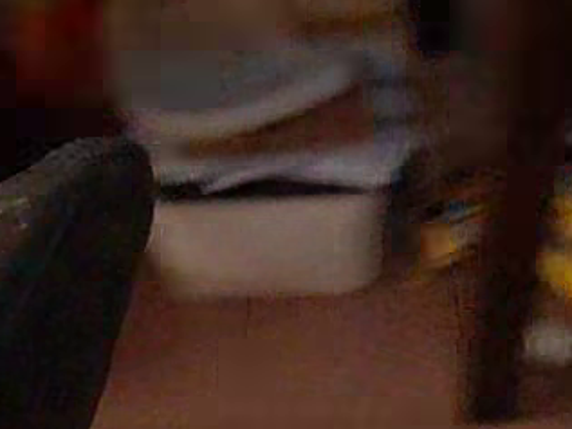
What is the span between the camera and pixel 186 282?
104.4cm

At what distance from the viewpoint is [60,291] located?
75mm

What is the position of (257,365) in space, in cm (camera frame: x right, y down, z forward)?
(-3.7, 19.5, 99.5)

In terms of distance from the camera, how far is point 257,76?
0.920 metres

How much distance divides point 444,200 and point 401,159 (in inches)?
4.62

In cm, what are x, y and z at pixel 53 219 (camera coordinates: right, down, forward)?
(-2.3, 0.0, 7.6)

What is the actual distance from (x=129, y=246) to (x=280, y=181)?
0.787m

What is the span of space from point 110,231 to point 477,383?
80.4cm

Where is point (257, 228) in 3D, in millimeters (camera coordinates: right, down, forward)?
(-36, 16, 935)

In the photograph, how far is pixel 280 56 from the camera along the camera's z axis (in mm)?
939

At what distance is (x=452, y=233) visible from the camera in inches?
38.08

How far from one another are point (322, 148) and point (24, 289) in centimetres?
82.2

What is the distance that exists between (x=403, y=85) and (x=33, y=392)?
2.937ft

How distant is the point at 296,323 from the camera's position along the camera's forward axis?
1027mm

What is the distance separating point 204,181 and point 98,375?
81.1 cm

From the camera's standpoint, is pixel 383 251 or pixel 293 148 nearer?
pixel 293 148

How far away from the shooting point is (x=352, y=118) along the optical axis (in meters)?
0.908

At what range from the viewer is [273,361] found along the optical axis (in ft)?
3.258

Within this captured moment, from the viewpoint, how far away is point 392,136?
0.883 meters
